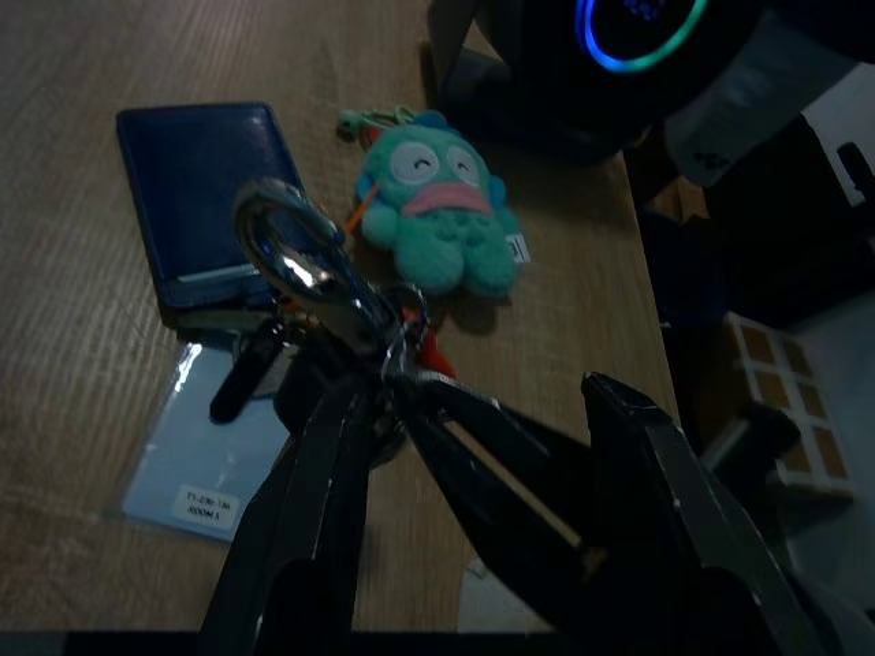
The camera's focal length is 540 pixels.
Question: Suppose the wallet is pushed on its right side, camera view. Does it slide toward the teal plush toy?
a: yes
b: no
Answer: b: no

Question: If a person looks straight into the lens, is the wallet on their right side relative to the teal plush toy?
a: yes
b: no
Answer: a: yes

